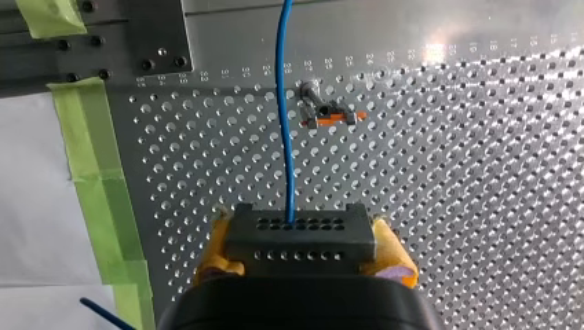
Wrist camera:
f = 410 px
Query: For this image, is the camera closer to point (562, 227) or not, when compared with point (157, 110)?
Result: No
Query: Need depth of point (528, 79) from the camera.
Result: 414 mm from the camera.
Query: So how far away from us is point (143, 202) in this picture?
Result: Looks like 430 mm.
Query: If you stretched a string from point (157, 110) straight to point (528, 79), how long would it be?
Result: Roughly 366 mm.
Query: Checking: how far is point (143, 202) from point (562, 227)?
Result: approx 458 mm
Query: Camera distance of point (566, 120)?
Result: It's about 429 mm away.
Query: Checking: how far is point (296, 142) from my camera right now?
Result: Roughly 419 mm.
